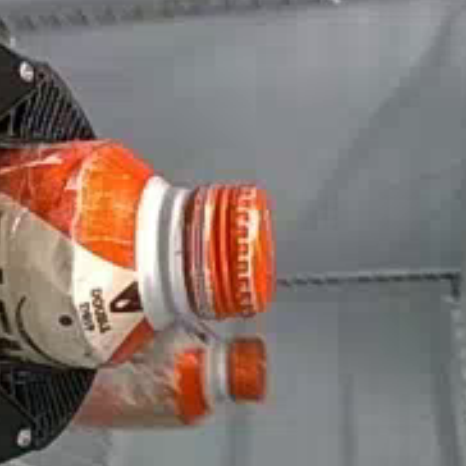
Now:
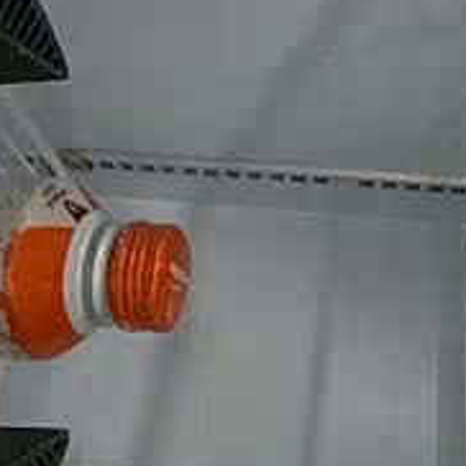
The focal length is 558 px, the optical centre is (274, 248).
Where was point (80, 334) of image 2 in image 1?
[212, 408]
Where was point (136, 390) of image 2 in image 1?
[218, 450]
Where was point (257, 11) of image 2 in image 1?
[282, 191]
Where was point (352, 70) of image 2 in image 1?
[345, 215]
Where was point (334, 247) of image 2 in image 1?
[346, 326]
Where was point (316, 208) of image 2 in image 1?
[329, 299]
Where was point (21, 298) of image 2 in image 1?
[184, 390]
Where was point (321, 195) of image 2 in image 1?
[332, 290]
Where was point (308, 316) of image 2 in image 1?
[334, 379]
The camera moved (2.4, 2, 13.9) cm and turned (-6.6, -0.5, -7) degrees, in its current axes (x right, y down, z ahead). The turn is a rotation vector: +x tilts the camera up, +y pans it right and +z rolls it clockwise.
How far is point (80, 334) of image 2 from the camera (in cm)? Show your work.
Same point in image 1: (212, 408)
Lens distortion: small
With the camera's turn undone = (212, 408) rotated by (6.6, 0.5, 7) degrees = (204, 332)
Disparity in x = 204 - 80 = 124 px
Pixels from centre = 204 - 274 = -70 px
Depth = (focal length × move right - pixels from centre × move ahead) / disparity = (558 × 2.4 - (-70) × 13.9) / 124 = (1339.2 - (-973)) / 124 = 2312.2 / 124 = 18.6 cm
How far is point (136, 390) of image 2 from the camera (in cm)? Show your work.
Same point in image 1: (218, 450)
Lens distortion: small
With the camera's turn undone = (218, 450) rotated by (6.6, 0.5, 7) degrees = (205, 372)
Disparity in x = 205 - 136 = 69 px
Pixels from centre = 205 - 274 = -69 px
Depth = (focal length × move right - pixels from centre × move ahead) / disparity = (558 × 2.4 - (-69) × 13.9) / 69 = (1339.2 - (-959.1)) / 69 = 2298.3 / 69 = 33.3 cm
